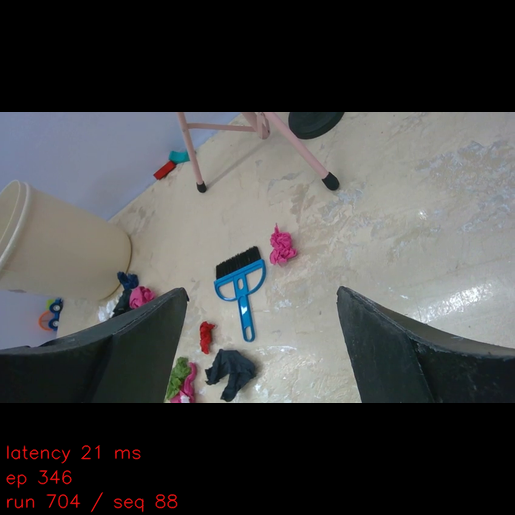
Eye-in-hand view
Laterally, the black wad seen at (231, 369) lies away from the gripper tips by 45 millimetres left.
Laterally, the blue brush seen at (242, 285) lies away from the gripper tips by 32 millimetres left.
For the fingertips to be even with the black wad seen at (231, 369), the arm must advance 69 millimetres.
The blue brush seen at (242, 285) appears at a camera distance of 457 millimetres.
